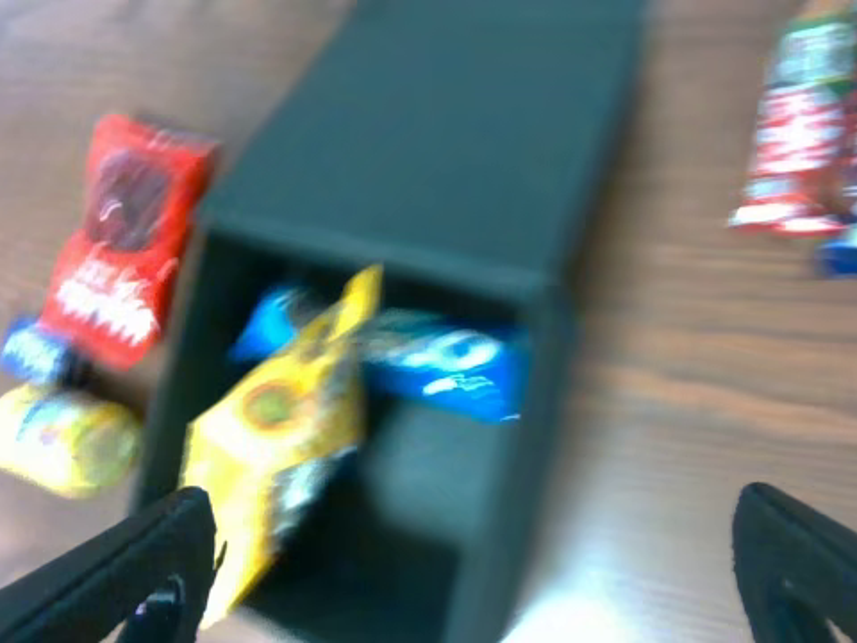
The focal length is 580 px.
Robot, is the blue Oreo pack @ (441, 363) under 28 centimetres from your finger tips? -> Yes
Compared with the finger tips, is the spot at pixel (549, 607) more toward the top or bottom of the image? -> The spot at pixel (549, 607) is closer to the bottom edge than the finger tips.
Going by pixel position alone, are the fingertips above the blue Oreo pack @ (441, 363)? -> No.
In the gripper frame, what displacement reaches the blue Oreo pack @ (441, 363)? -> Go 1.3 centimetres to the left, 7.0 centimetres down and 18.4 centimetres forward.
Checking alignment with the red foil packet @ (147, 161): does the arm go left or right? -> I'd say left.
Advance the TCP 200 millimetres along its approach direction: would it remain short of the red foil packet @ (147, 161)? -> Yes
